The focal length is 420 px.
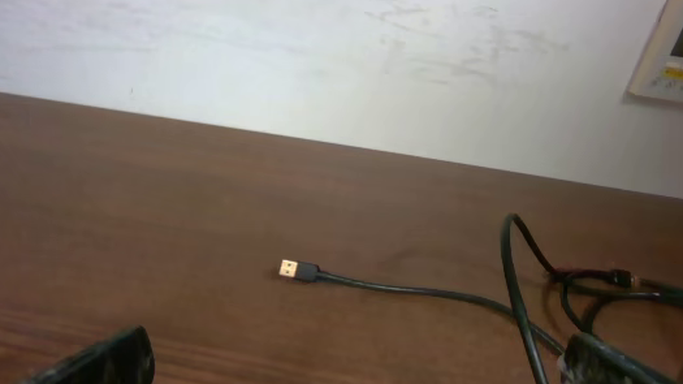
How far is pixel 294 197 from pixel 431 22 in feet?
0.930

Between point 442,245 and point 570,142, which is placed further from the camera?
point 570,142

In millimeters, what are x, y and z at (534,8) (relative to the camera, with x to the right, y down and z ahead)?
(239, -228, 517)

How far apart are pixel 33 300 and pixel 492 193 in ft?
1.617

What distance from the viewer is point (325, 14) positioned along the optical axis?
548 millimetres

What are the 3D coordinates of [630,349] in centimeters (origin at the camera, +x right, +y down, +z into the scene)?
(23.7, 12.9, 33.0)

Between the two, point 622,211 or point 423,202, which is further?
point 622,211

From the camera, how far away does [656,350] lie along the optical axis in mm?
332

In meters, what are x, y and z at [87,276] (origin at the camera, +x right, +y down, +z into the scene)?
(-0.199, 0.067, 0.337)

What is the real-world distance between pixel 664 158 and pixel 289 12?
0.564 meters

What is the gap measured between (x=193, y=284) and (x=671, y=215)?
0.619m

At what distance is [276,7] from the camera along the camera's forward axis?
551mm

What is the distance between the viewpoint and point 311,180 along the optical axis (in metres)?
0.522

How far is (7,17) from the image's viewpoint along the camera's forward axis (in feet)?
1.948

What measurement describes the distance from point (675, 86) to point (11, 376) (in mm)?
733

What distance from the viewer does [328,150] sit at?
606 mm

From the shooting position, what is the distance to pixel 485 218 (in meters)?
0.491

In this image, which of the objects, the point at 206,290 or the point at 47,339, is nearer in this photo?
the point at 47,339

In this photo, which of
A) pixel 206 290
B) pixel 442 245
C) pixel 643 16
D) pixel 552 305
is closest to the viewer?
pixel 206 290

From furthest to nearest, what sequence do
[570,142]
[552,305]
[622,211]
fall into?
[570,142] > [622,211] > [552,305]

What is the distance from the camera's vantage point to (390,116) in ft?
1.973

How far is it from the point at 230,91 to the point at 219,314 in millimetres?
378

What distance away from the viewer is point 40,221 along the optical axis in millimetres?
392
